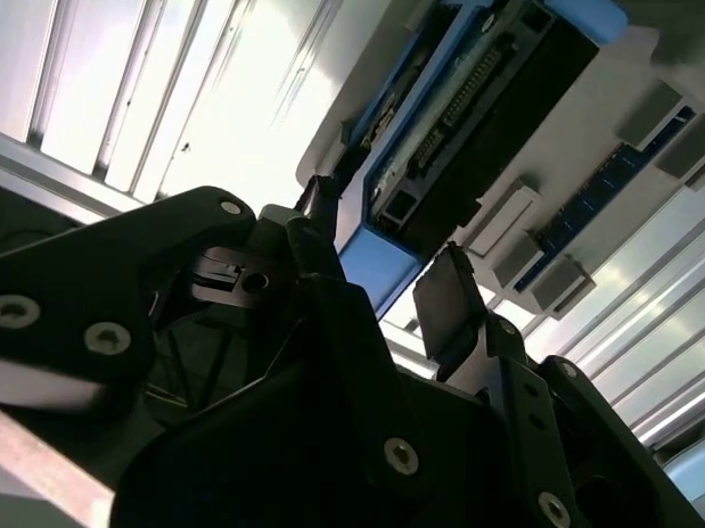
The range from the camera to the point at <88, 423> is 2.4 inches.
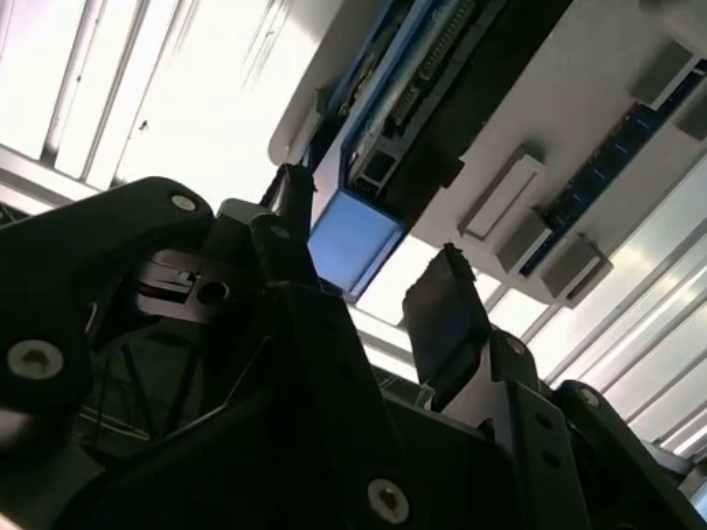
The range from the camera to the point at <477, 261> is 13.0 inches.
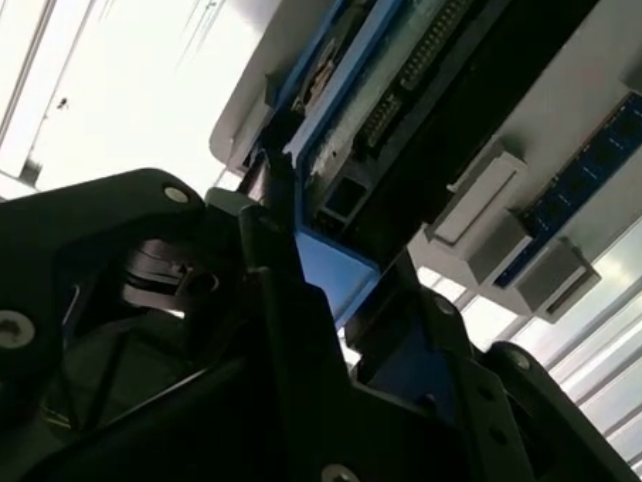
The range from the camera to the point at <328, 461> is 2.6 inches.
